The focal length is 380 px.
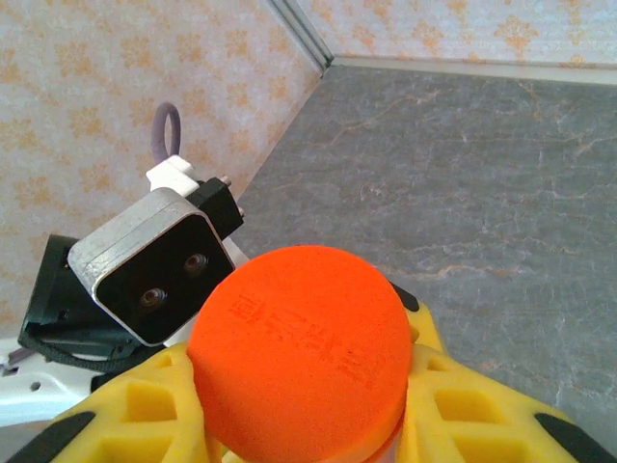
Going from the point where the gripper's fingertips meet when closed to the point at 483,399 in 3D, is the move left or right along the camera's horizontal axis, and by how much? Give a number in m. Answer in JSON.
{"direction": "right", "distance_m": 0.030}

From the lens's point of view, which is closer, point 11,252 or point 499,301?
point 499,301

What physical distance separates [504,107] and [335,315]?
51.3 cm

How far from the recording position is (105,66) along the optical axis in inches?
23.81

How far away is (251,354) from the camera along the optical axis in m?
0.079

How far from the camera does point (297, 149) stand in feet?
2.358

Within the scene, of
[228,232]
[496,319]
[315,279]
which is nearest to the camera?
[315,279]

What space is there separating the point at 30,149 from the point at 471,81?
681 millimetres

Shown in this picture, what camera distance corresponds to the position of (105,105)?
2.049ft

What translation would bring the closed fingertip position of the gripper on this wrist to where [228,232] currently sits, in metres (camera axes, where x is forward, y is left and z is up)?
(0.061, 0.035, 0.033)

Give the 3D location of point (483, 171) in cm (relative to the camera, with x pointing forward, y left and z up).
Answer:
(47.1, -21.5, 7.2)

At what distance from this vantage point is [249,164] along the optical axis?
2.723ft

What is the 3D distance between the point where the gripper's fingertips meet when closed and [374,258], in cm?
42.3

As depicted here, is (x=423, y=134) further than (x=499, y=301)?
Yes

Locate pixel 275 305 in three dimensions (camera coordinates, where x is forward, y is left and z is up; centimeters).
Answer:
(8.6, 0.8, -1.8)

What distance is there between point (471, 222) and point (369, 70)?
38.8 centimetres

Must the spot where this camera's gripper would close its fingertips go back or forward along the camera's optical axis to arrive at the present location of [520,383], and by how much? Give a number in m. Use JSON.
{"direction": "forward", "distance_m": 0.258}

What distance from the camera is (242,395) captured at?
6.9 centimetres

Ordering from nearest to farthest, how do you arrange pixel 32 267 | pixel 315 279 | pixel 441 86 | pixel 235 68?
pixel 315 279, pixel 441 86, pixel 32 267, pixel 235 68

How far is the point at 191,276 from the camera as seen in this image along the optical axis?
131 millimetres

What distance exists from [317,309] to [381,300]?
0.014 m

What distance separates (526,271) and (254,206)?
0.476m

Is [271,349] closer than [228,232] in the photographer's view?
Yes

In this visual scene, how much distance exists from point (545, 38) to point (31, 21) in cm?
70.0

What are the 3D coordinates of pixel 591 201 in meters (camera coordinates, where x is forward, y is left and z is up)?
(0.385, -0.288, 0.028)

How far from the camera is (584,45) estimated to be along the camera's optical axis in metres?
0.448

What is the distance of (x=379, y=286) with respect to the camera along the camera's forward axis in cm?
8.7
